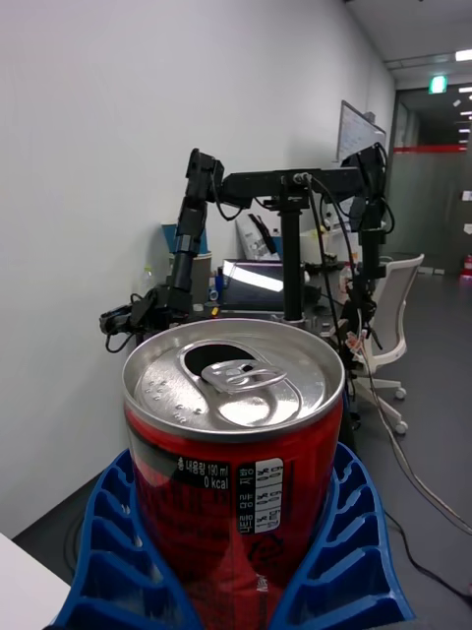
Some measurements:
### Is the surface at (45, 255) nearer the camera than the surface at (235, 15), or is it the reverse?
surface at (45, 255)

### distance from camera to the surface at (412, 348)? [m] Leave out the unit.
3.2

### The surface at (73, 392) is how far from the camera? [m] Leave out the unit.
1.5

